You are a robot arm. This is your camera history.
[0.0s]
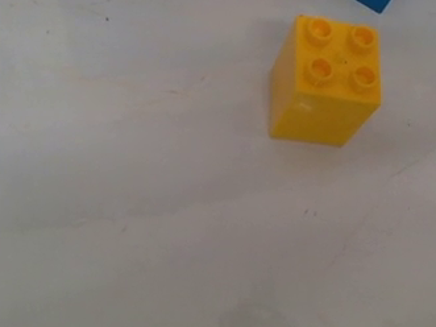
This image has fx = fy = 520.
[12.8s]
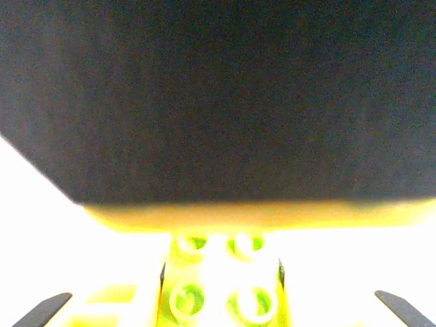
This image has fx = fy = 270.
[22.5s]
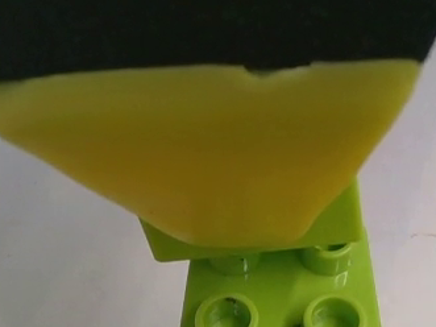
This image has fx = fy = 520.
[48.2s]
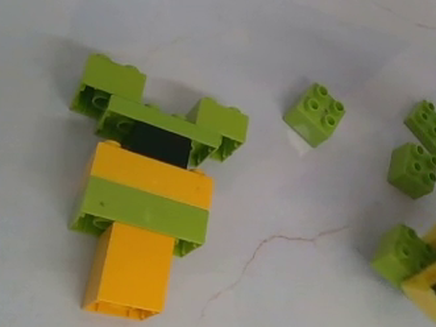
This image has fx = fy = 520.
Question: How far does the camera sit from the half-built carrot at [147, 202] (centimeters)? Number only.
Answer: 25.9

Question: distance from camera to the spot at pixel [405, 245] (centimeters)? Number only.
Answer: 32.7

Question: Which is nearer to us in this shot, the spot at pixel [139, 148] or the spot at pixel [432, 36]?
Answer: spot at pixel [139, 148]

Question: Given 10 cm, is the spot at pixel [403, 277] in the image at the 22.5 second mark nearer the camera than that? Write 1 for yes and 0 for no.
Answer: 0

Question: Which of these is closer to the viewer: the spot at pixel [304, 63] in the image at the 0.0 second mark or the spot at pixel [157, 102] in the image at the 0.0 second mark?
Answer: spot at pixel [304, 63] in the image at the 0.0 second mark

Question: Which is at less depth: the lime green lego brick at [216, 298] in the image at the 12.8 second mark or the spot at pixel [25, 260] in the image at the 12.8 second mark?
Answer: lime green lego brick at [216, 298] in the image at the 12.8 second mark

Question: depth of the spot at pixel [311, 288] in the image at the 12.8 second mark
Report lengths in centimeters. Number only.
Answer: 6.9

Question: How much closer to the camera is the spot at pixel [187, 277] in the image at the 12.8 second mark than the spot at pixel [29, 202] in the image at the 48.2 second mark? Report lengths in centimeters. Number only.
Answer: 19.8

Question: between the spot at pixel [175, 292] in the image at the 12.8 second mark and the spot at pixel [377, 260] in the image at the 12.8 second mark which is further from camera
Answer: spot at pixel [377, 260] in the image at the 12.8 second mark

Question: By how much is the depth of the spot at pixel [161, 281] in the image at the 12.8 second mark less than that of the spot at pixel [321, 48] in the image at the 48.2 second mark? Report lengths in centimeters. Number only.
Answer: 33.9

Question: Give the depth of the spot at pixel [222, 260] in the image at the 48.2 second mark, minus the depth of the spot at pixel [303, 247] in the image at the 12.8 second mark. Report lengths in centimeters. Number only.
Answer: 11.1

